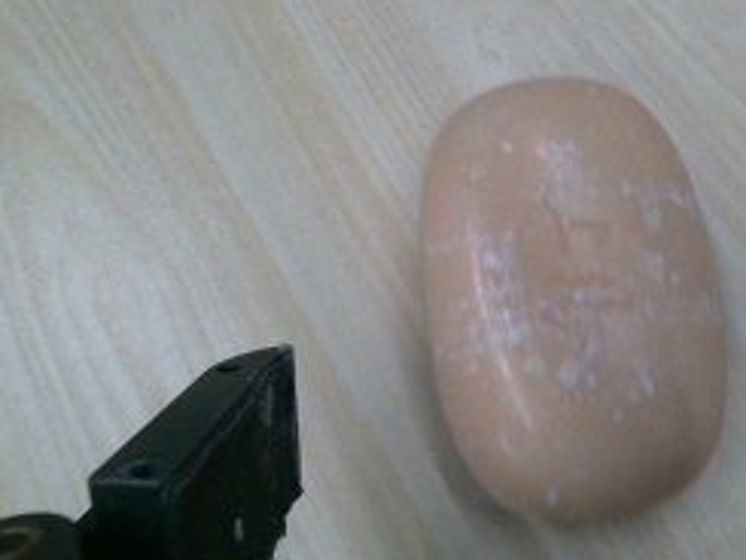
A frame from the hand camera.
Give your best guess for how wide the soap is.
Options: 12.1 centimeters | 2.7 centimeters | 5.8 centimeters
Answer: 5.8 centimeters
I'd like the distance from the camera to the soap.
Options: 60.9 centimeters | 12.4 centimeters | 21.1 centimeters | 35.8 centimeters
Answer: 12.4 centimeters
How much does the soap measure along its longest side?
Options: 12.6 centimeters | 8.9 centimeters | 25.4 centimeters | 17.9 centimeters
Answer: 8.9 centimeters
